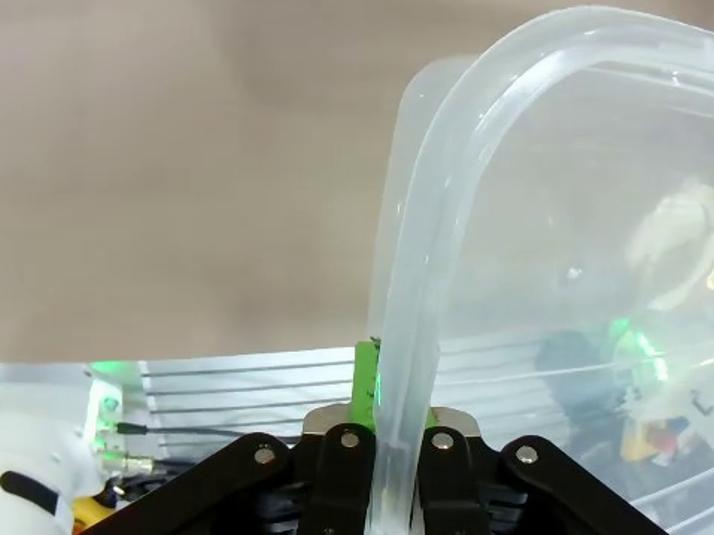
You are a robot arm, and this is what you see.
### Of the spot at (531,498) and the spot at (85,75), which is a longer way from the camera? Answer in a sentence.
Of the spot at (531,498) and the spot at (85,75), the one with the larger depth is the spot at (85,75).

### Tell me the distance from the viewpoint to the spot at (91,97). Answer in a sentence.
The spot at (91,97) sits 28.2cm from the camera.

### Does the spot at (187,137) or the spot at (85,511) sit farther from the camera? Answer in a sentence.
Checking the spot at (187,137) against the spot at (85,511), the farther from the camera turns out to be the spot at (85,511).

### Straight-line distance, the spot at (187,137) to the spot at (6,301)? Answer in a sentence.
The segment joining the spot at (187,137) and the spot at (6,301) has a length of 18.7cm.

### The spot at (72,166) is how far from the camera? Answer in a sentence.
The z-distance from the camera to the spot at (72,166) is 30.0cm.

